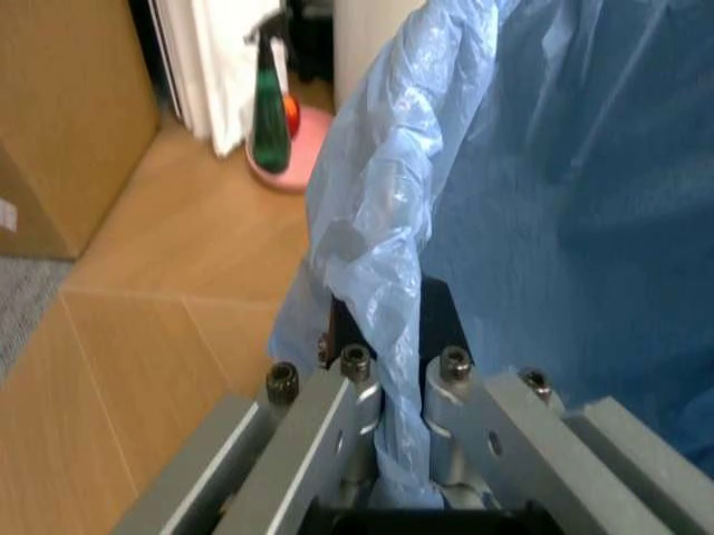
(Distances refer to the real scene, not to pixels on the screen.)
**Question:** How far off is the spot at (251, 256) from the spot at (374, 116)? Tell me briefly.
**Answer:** My estimate is 54.5 centimetres.

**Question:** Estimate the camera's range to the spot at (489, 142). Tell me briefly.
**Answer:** 19.1 centimetres or so.

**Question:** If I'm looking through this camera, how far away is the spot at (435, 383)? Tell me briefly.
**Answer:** It's roughly 8.9 centimetres from the lens.

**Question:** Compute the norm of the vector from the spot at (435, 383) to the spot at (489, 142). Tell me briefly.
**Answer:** Roughly 13.5 centimetres in a straight line.

